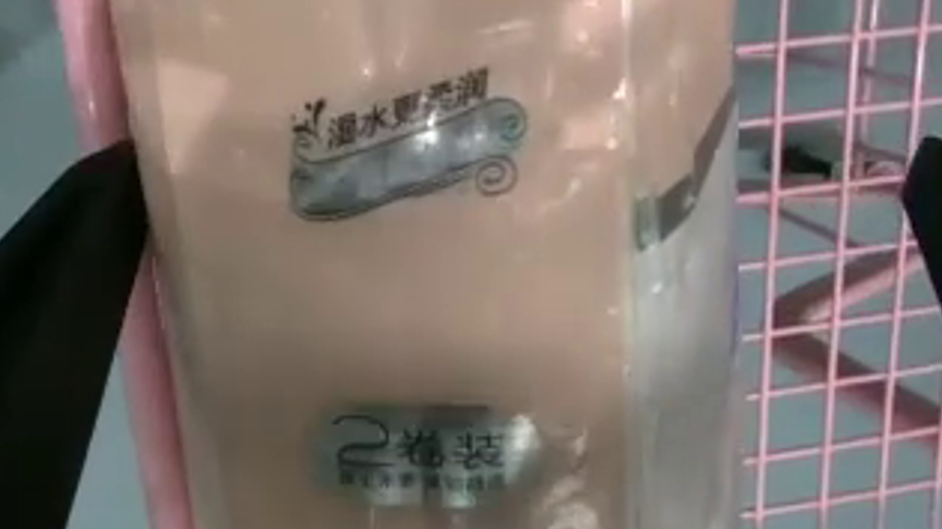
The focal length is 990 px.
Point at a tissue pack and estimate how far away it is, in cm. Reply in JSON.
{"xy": [390, 210], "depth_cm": 9.9}
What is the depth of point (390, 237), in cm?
10.0
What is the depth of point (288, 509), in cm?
12.0
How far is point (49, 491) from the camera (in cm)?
9.4
